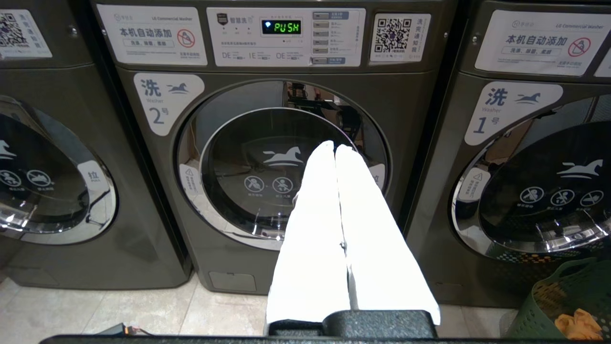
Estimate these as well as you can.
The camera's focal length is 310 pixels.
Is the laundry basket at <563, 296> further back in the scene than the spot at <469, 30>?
yes
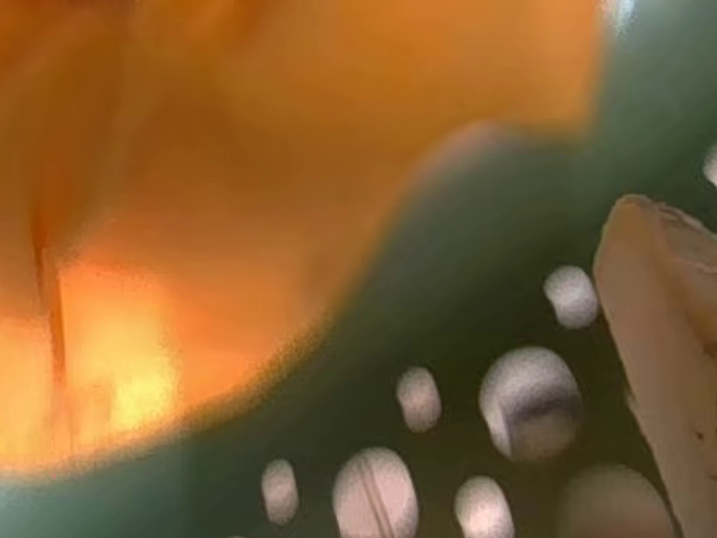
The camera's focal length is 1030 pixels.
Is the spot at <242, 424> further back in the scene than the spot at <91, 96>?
yes
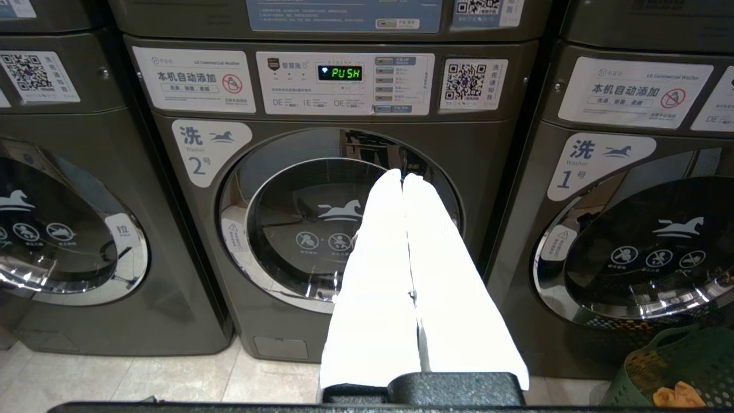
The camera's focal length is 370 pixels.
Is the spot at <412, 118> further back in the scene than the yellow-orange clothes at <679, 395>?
no
